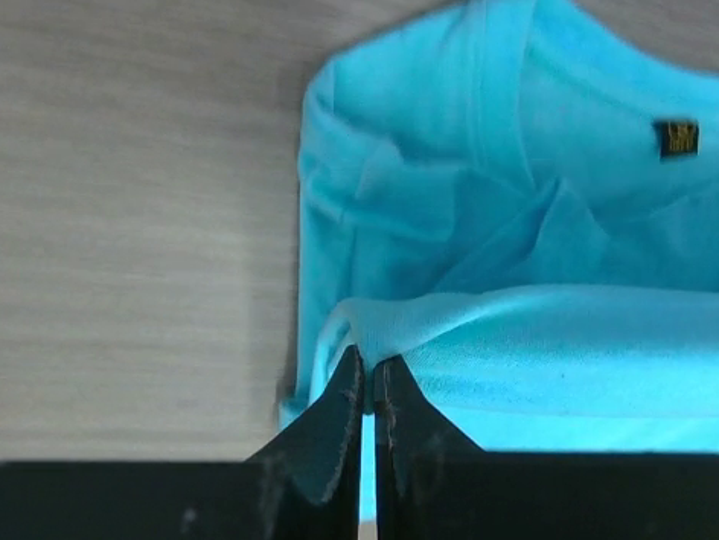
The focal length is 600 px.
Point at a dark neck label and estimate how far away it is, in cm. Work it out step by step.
Pixel: (678, 139)
Endpoints: (676, 119), (676, 157)
Span in the image = 157 - 119 = 38 px
Physical span: about 1.6 cm
Depth = focal length * physical span / span in the image = 600 * 1.6 / 38 = 25.3 cm
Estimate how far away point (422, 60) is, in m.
0.215
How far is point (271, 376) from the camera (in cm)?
26.7
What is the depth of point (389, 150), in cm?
22.1
